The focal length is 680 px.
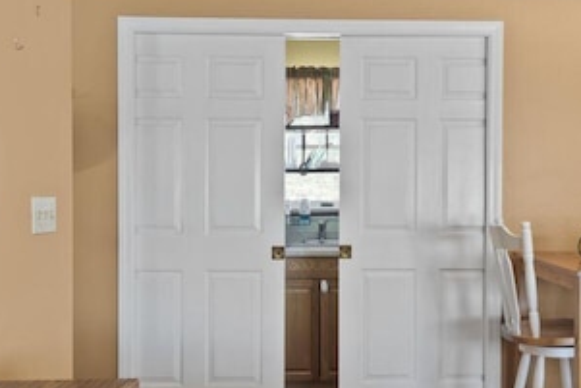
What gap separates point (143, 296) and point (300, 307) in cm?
120

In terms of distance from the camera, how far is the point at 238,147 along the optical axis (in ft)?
11.9

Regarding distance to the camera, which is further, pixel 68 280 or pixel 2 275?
pixel 68 280

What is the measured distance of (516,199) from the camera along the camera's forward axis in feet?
11.5

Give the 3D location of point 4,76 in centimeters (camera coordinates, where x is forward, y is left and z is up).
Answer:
(209, 81, 33)

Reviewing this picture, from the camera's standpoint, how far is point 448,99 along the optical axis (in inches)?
140

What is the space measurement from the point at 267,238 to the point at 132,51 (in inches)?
46.2

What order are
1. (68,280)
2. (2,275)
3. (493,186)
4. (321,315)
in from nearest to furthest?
(2,275), (68,280), (493,186), (321,315)

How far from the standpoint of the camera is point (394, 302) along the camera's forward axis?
3564 mm

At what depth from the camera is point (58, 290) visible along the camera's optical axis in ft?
8.01

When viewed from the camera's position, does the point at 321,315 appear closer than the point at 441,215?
No

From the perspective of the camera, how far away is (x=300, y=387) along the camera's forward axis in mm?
4505

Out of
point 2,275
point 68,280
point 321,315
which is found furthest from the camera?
point 321,315

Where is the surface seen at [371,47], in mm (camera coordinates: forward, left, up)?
(3588, -434, 763)

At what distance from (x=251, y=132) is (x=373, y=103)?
653mm

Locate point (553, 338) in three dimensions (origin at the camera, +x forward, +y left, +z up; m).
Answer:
(2.86, -1.16, -0.64)

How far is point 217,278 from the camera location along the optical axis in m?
3.61

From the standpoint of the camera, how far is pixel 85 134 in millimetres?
3658

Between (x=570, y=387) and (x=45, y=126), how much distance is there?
2.43 metres

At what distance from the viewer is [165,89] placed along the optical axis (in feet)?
12.0

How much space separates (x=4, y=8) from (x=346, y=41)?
1888mm

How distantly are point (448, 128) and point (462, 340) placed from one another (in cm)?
113
